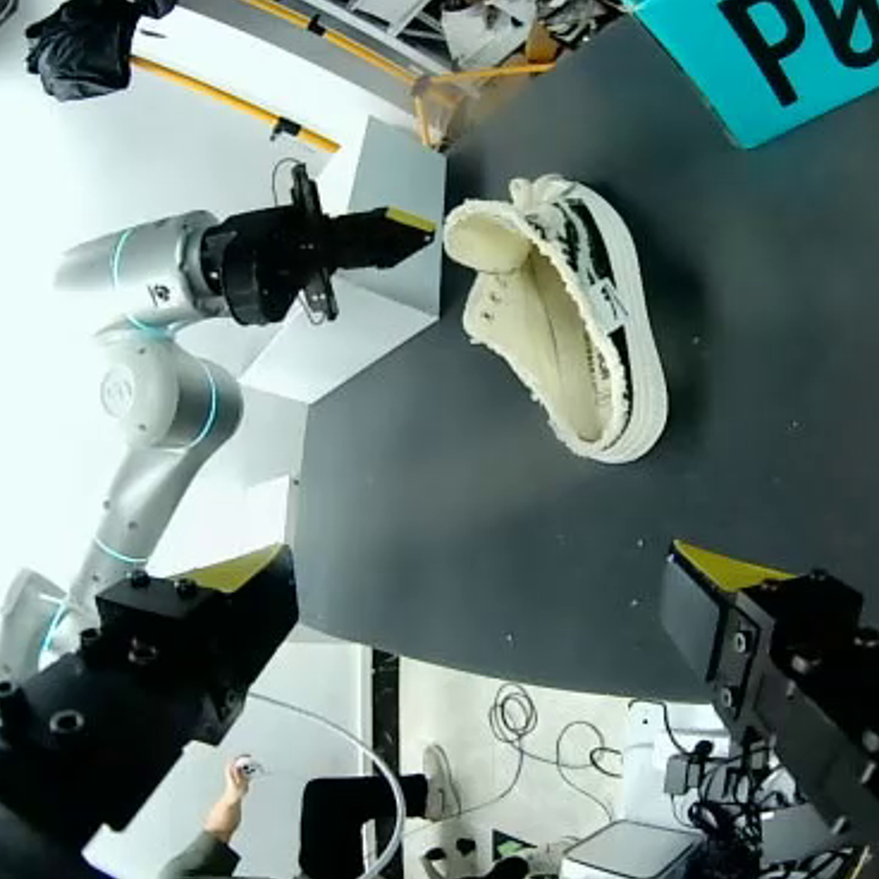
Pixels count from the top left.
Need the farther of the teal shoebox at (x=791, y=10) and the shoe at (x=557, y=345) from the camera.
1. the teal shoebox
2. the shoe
2
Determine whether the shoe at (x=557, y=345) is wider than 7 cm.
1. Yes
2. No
1
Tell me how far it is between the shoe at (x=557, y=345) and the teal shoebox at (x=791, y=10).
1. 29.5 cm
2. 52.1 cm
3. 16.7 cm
1
